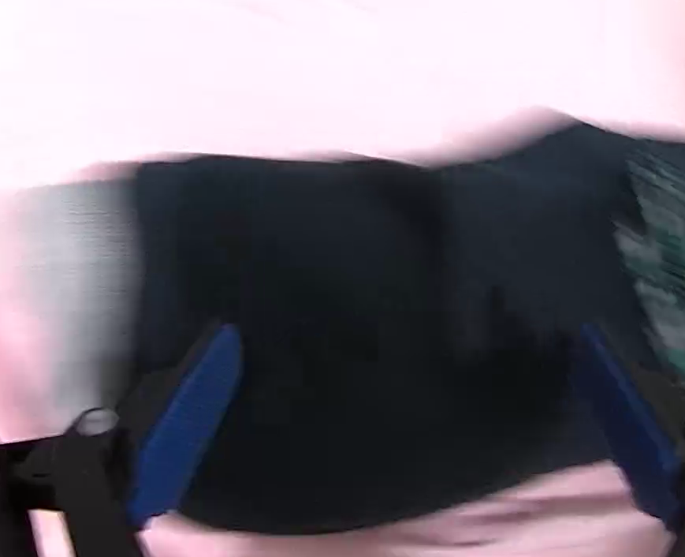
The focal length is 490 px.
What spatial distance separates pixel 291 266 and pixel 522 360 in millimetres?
100

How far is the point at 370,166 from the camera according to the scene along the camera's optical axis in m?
0.205

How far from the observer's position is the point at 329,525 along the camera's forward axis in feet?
0.544

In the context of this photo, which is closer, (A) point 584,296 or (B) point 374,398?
(B) point 374,398

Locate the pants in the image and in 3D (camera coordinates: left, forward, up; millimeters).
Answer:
[403,308], at (-24, 191, -12)

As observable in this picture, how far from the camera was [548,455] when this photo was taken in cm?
17.7

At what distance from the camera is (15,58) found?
0.233m

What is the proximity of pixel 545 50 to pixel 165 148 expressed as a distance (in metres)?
0.242

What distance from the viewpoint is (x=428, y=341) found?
0.614ft

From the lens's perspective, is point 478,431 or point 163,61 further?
point 163,61

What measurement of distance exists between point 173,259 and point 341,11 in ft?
0.603

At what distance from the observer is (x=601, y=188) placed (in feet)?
0.704

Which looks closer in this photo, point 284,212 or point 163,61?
point 284,212

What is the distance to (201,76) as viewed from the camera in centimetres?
24.1

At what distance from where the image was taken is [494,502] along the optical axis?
0.180 meters

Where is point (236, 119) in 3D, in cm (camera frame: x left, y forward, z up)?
(5.6, 23.5, 7.9)

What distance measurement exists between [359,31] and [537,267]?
17.1 cm

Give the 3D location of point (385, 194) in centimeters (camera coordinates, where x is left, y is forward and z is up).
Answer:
(-1.8, 20.2, 3.5)
